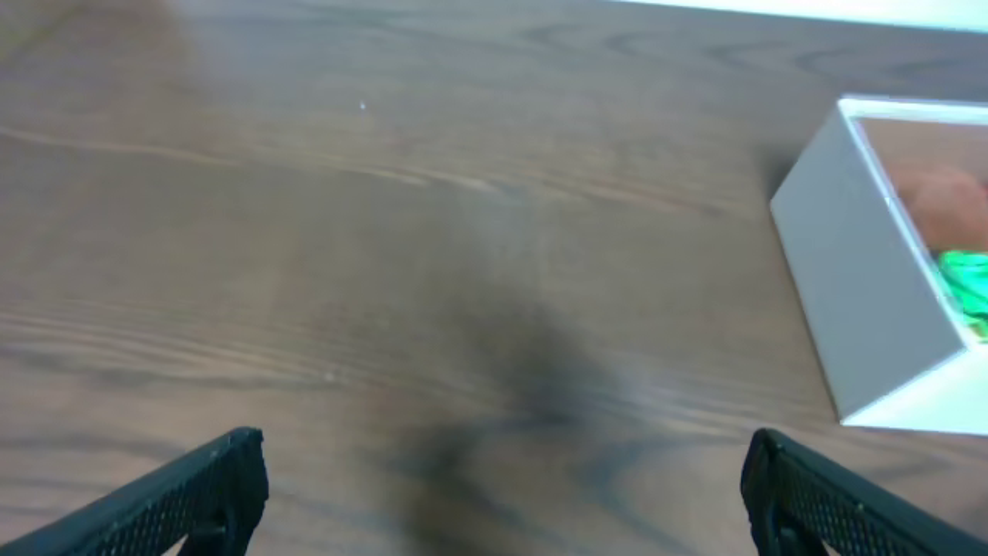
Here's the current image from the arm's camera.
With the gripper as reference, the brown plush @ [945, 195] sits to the right.
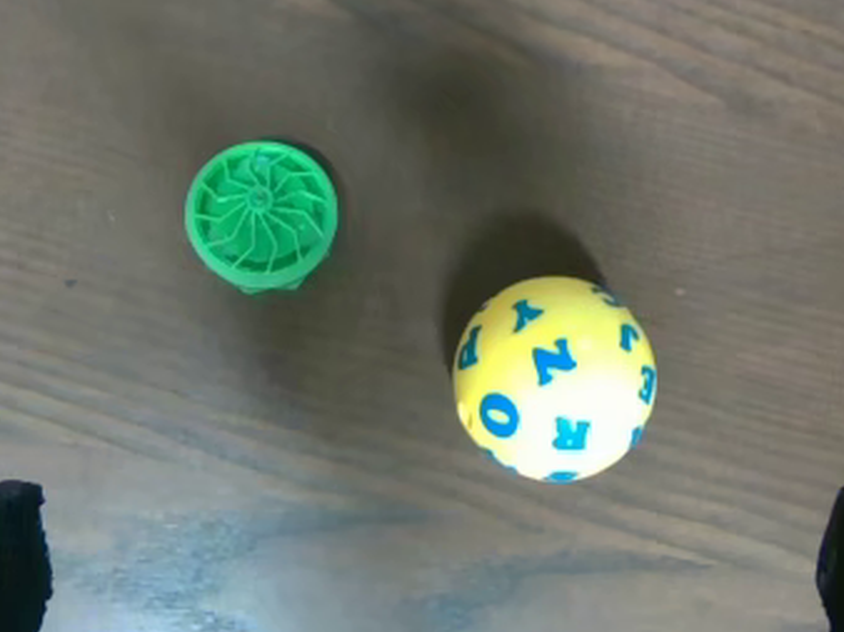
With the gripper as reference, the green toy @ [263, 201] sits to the left.
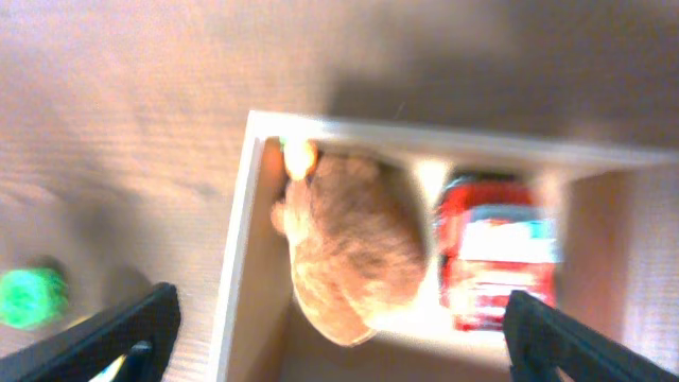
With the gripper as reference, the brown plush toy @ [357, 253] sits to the right.
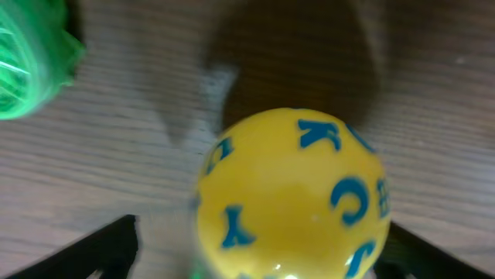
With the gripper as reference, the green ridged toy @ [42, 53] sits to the left.
